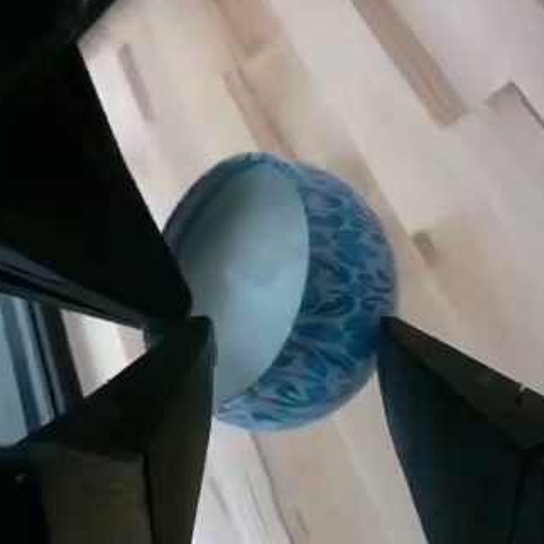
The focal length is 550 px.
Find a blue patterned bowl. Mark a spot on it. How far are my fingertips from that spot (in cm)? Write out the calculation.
Where the fingertips would meet: at (301, 341), depth ≈ 11.0 cm
Blue patterned bowl: at (272, 232), depth ≈ 11.9 cm
Forward = object depth - fingertip depth = 11.9 - 11.0 = 0.9 cm
Right of the fingertips ≈ -0.5 cm
Down from the fingertips ≈ -2.2 cm
Total distance = √(forward² + right² + down²) = √(0.9² + (-0.5)² + (-2.2)²) = 2.4 cm
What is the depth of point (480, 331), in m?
0.28
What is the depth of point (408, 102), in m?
0.32
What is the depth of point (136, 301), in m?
0.13
